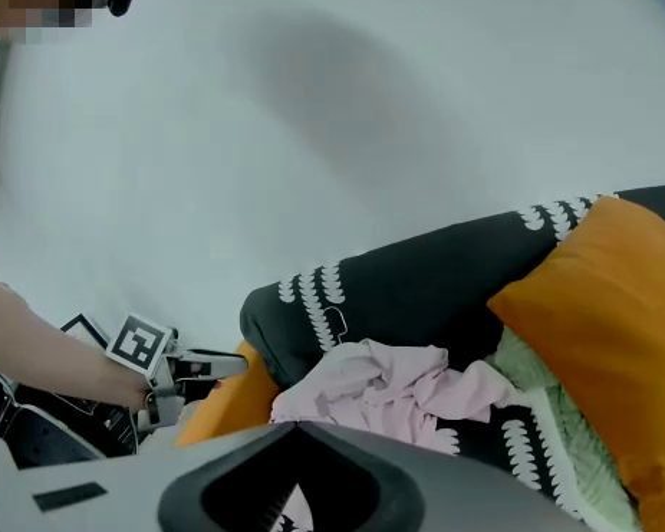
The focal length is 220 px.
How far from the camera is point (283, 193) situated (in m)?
0.556

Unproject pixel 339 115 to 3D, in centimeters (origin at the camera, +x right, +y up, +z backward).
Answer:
(2.4, 34.3, -46.8)

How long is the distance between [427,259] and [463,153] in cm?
25.2

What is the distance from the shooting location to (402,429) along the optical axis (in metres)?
0.345

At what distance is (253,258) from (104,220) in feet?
2.589

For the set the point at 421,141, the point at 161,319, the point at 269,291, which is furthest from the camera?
the point at 161,319

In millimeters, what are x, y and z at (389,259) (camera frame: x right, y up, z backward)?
(132, 16, -508)

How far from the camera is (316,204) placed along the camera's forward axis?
554mm

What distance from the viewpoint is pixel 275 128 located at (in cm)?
49.8

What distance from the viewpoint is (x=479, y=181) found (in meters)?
0.460

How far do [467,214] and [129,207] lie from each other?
3.570 ft

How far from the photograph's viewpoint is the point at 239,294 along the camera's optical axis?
69.3 cm

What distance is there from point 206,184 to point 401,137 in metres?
0.527

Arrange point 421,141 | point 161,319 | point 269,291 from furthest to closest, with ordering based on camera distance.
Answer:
point 161,319, point 269,291, point 421,141

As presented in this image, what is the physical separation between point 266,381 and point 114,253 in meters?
0.933

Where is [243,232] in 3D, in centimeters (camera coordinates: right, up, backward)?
(-25.8, 10.6, -61.1)

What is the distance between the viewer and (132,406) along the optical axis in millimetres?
177

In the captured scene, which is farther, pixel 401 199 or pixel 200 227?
pixel 200 227

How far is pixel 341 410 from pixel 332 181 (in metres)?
0.548

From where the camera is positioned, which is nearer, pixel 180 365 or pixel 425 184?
pixel 180 365

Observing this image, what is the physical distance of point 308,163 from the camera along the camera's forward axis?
0.519 meters

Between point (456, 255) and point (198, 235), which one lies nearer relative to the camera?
point (456, 255)

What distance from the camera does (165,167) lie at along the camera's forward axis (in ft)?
1.848
